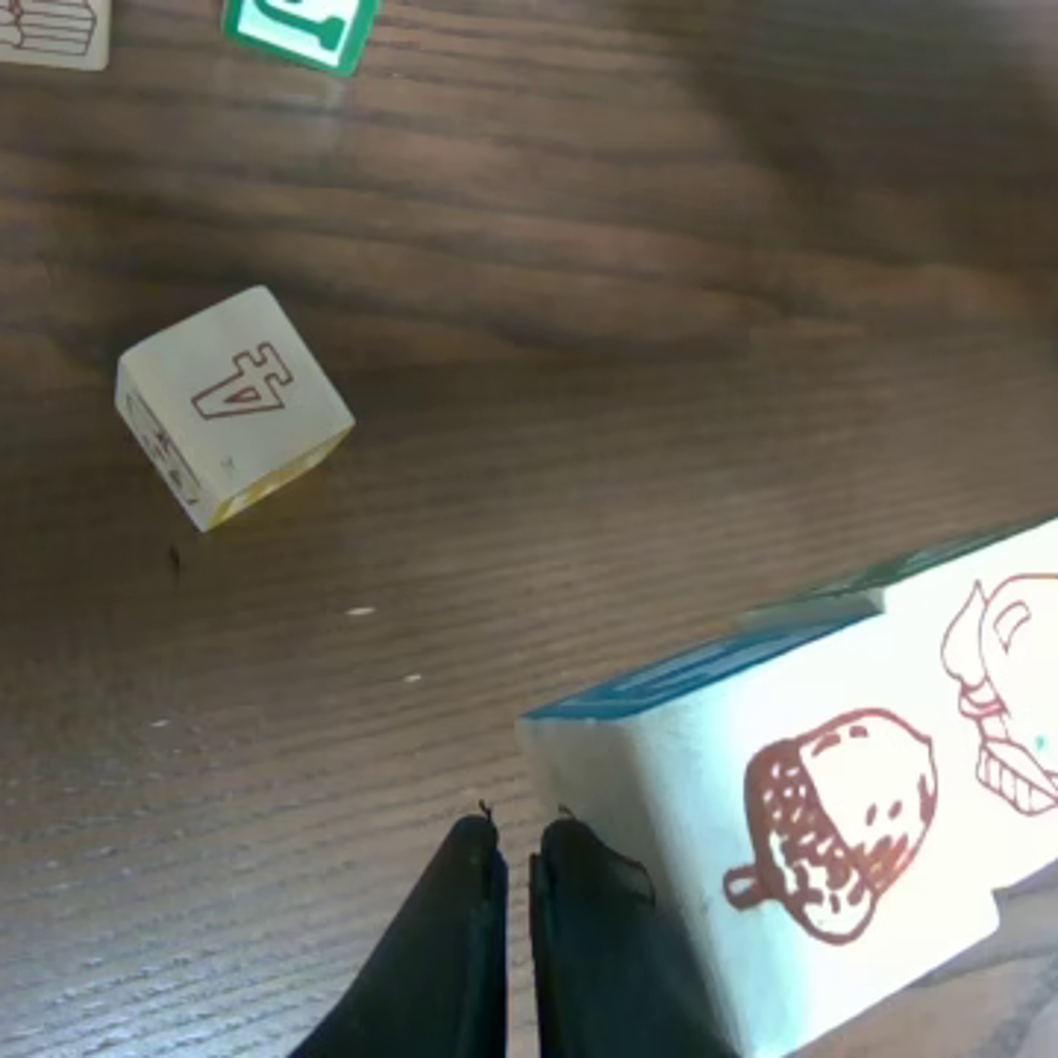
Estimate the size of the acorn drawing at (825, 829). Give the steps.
True size ≈ 2.0 cm
Endpoints: (793, 917), (870, 710)
Apparent size = sqrt((870 - 793)^2 + (917 - 710)^2) = 221 px
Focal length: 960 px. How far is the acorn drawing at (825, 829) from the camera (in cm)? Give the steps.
Depth = focal length * true size / apparent size = 960 * 2.0 / 221 = 8.7 cm
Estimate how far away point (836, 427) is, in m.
0.26
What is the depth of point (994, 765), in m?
0.09
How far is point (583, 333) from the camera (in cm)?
23.6
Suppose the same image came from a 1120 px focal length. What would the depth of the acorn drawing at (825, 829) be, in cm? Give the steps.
Depth = focal length * true size / apparent size = 1120 * 2.0 / 221 = 10.1 cm
